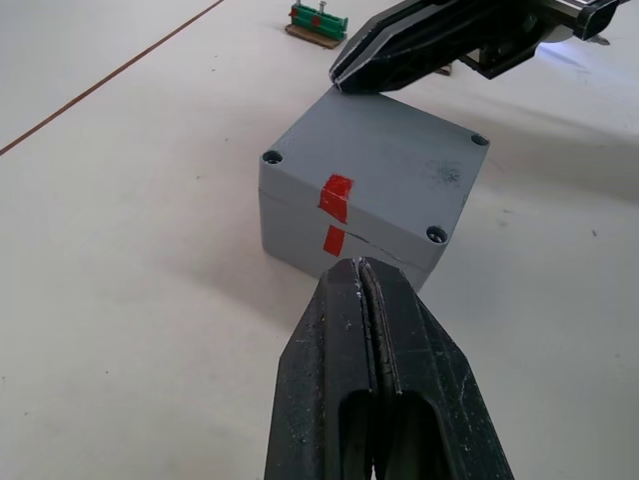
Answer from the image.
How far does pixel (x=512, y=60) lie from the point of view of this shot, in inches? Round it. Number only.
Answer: 7
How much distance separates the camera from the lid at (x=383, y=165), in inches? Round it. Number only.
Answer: 6
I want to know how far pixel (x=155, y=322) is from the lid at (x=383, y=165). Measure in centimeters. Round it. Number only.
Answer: 11
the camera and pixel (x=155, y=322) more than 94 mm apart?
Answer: Yes.
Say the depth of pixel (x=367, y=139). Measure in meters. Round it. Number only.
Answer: 0.16
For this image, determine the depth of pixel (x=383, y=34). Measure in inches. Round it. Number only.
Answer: 7
